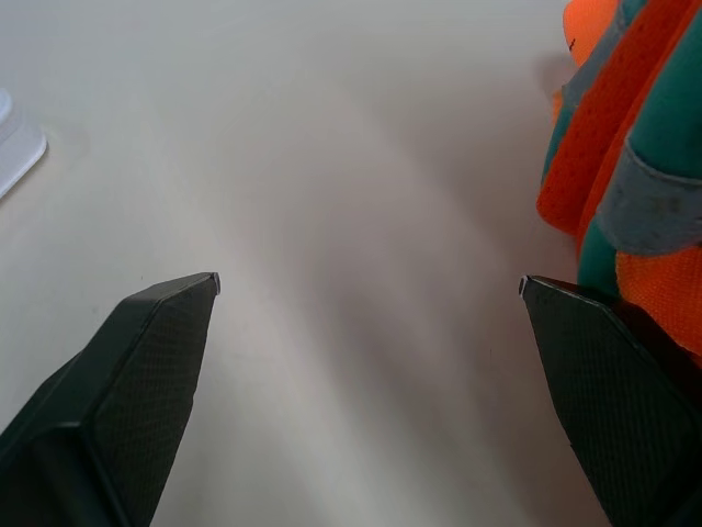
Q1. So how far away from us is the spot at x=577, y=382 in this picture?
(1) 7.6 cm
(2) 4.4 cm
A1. 1

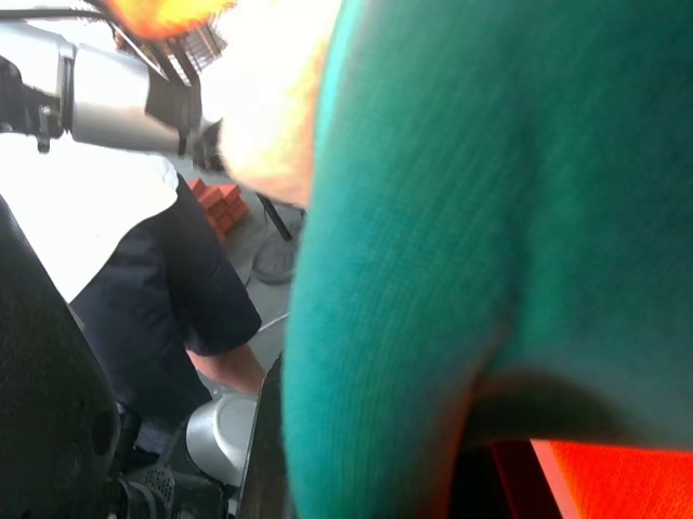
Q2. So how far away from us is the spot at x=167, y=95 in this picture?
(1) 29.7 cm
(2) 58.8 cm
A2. 1

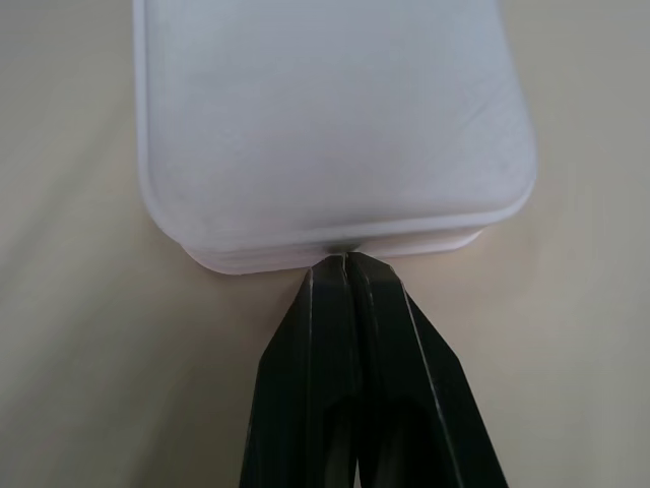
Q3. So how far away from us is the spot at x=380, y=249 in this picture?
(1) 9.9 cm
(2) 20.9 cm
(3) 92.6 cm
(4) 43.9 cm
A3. 1

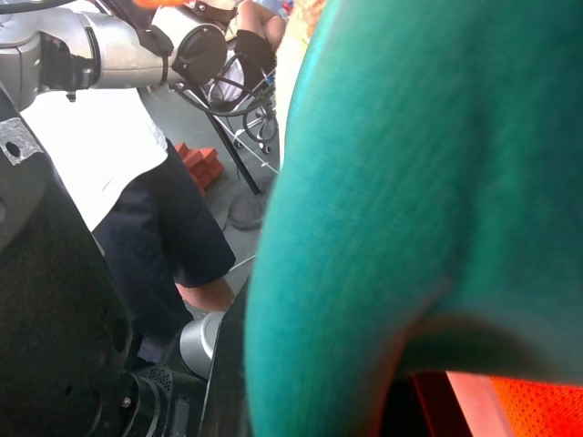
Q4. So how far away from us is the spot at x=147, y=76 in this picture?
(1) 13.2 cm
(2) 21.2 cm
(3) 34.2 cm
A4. 3

